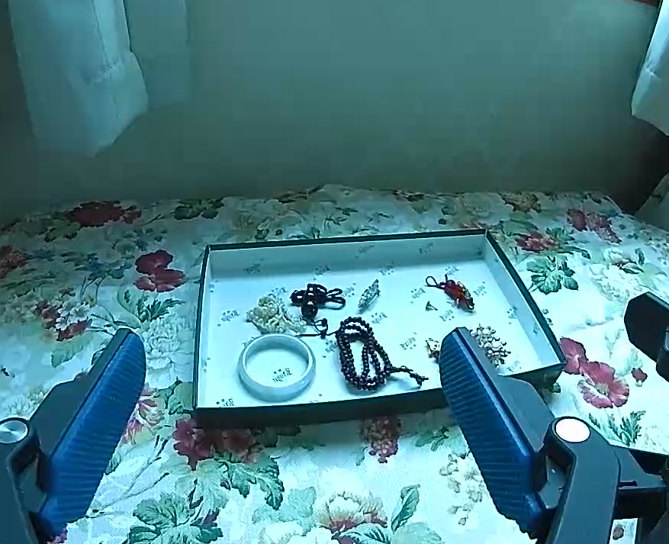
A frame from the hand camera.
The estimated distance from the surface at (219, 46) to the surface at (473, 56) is 38.0 cm.
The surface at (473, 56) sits 64.3 cm from the camera.
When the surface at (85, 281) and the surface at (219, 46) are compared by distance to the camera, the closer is the surface at (85, 281).
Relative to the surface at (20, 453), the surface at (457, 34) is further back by 55.2 cm.
